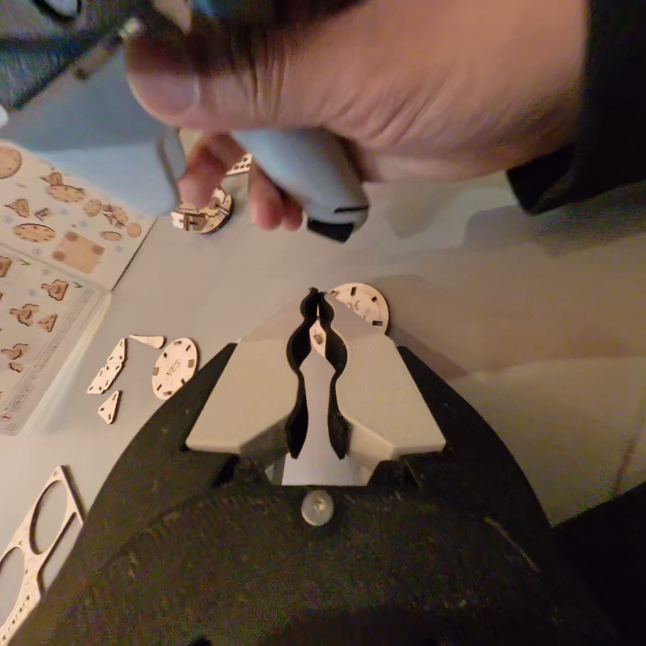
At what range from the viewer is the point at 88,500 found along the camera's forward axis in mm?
221

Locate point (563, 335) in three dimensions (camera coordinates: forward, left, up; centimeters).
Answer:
(12.0, -10.7, -0.6)

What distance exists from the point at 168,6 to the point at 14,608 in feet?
1.28

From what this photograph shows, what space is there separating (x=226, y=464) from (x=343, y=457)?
8.2cm

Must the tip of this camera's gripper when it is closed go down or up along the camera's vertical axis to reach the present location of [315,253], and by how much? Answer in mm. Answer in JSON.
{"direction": "up", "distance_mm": 39}

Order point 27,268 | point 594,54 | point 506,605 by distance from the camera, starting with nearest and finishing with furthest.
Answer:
point 506,605
point 594,54
point 27,268

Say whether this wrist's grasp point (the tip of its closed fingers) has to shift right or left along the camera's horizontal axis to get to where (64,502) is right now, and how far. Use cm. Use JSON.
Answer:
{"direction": "left", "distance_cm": 22.4}

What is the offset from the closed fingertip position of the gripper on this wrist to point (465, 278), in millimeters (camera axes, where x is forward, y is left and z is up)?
(-3, -79, 10)

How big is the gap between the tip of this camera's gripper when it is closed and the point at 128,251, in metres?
0.32

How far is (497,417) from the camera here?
0.397 ft

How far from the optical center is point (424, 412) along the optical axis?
73 millimetres

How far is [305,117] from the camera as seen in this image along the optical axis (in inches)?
3.05

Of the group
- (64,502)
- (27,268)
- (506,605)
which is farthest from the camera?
(27,268)

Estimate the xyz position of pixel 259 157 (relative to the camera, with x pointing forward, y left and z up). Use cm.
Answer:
(10.6, 2.5, 6.5)

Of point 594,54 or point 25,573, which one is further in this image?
point 25,573

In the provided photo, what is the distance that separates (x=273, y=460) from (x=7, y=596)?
0.35 m

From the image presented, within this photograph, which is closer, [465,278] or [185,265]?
[465,278]

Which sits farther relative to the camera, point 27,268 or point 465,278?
point 27,268

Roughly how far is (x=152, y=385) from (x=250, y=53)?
249mm

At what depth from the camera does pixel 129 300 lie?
0.31 metres

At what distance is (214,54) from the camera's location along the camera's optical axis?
0.07 m

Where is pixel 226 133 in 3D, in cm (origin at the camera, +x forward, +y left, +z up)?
(12.4, 4.4, 8.7)

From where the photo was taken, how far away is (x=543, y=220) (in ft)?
0.46

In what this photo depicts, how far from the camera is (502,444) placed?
0.07 meters

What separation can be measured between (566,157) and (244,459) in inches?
6.30

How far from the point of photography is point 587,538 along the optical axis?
0.09 metres

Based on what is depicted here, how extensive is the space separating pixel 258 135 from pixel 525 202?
122 mm
